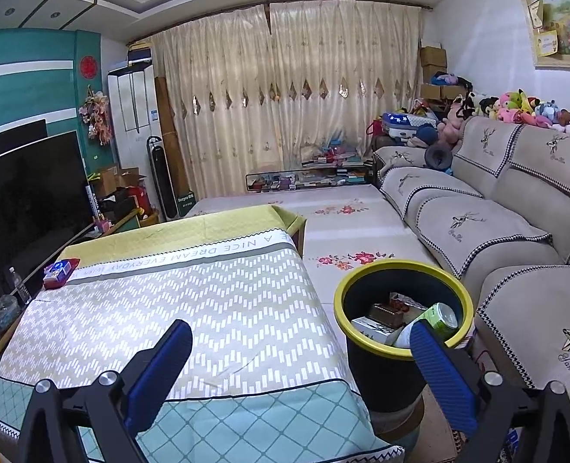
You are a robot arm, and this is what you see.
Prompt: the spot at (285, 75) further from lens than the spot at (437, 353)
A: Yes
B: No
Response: A

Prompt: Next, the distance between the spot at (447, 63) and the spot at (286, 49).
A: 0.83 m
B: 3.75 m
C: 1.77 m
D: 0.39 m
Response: C

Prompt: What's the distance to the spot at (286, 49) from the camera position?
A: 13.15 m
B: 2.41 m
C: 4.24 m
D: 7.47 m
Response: B

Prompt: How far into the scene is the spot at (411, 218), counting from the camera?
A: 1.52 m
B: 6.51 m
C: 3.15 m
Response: A

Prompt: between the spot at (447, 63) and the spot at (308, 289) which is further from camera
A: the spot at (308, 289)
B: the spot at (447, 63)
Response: B

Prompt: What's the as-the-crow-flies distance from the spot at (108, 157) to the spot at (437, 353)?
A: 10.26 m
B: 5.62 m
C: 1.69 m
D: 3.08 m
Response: D

